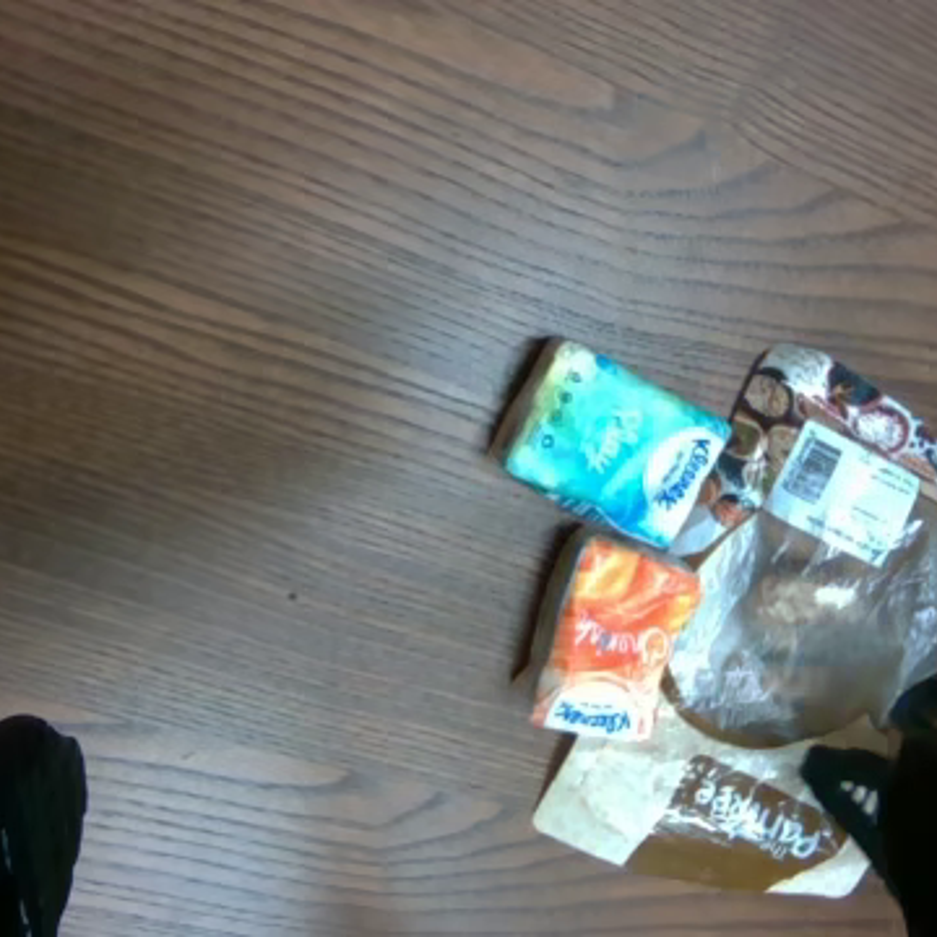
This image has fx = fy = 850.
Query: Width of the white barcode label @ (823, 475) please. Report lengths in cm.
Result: around 4 centimetres
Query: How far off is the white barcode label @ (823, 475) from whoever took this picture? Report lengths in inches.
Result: around 13 inches
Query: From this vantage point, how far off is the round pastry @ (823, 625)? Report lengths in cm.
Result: around 35 centimetres
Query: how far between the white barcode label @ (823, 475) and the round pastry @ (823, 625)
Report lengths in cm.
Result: around 6 centimetres
